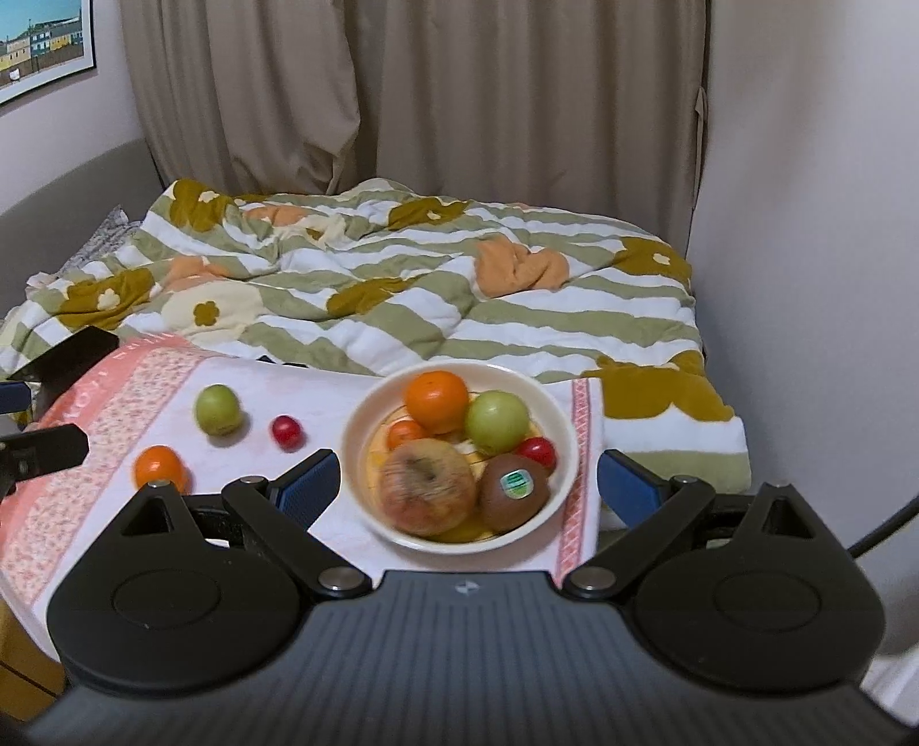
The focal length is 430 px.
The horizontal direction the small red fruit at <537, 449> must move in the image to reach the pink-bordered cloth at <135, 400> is left.
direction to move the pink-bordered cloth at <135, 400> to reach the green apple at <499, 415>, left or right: right
